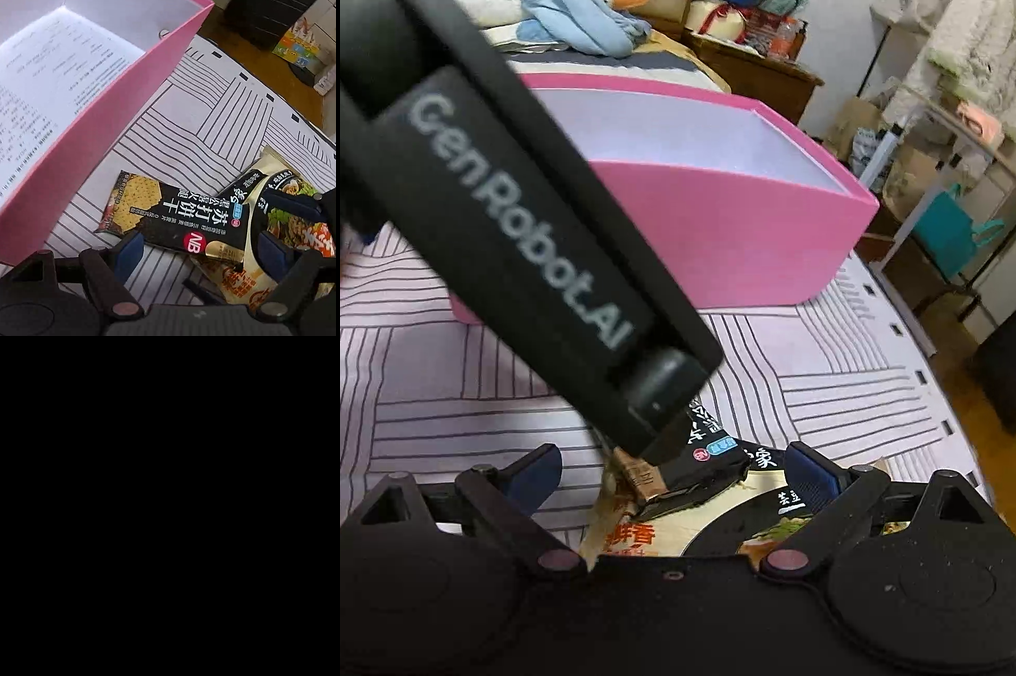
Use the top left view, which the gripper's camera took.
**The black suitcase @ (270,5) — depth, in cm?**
Somewhere near 106.8 cm.

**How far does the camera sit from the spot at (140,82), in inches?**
7.1 in.

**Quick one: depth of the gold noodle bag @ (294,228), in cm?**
It's roughly 20.9 cm from the lens.

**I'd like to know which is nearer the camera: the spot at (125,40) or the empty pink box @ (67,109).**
The empty pink box @ (67,109) is closer to the camera.

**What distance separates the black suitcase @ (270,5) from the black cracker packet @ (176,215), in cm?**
Just about 137.2 cm.

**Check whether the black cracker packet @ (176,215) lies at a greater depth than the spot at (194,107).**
No.

